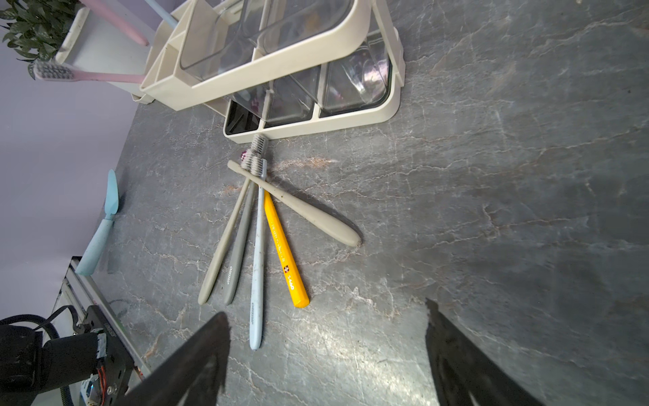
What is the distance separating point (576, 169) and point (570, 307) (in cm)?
7.6

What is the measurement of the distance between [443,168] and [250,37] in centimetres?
16.8

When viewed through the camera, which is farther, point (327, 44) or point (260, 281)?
point (260, 281)

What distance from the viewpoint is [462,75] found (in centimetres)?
18.4

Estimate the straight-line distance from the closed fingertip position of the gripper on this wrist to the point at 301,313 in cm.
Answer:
12.7

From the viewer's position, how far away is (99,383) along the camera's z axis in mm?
335

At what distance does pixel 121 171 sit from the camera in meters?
0.52

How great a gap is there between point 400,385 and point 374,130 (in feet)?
0.62

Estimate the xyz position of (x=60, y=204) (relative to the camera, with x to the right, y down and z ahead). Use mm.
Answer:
(-590, 16, 504)

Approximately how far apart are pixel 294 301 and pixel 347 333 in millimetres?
53

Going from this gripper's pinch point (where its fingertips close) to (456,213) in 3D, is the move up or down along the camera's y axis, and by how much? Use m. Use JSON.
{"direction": "up", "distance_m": 0.040}

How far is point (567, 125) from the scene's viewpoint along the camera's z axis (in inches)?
5.70

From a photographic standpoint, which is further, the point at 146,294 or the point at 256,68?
the point at 146,294

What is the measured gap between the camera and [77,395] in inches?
14.17

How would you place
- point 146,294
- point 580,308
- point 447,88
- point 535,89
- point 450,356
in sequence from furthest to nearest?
point 146,294 > point 447,88 > point 535,89 > point 580,308 > point 450,356

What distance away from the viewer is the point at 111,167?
0.55m

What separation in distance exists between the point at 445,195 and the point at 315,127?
0.14 m

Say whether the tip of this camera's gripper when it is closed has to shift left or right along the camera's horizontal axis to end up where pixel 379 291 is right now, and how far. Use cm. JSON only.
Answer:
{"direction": "right", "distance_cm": 4.2}

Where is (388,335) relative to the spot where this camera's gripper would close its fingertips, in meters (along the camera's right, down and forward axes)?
(0.046, 0.045, 0.074)

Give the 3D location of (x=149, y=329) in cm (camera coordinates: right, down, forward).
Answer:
(-25.4, 17.6, 32.6)

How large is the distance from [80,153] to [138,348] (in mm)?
446

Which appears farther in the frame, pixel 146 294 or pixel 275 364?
pixel 146 294

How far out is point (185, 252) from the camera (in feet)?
1.06

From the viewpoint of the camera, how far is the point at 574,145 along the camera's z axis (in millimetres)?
141

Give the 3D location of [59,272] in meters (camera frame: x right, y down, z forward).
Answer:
(-0.629, 0.165, 0.536)

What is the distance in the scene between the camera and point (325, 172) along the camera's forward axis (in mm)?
230

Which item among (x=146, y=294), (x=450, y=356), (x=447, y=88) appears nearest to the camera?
(x=450, y=356)
